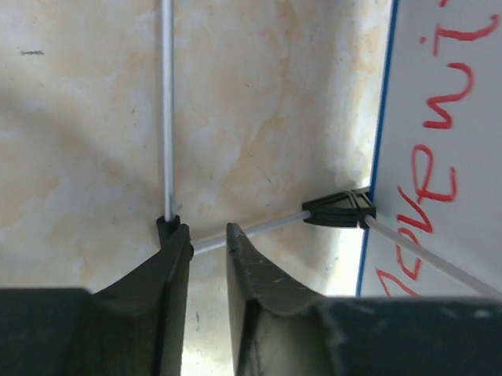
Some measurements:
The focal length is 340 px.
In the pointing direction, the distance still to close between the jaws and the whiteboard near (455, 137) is 3.5 centimetres.
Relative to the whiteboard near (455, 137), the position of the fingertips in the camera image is lower.
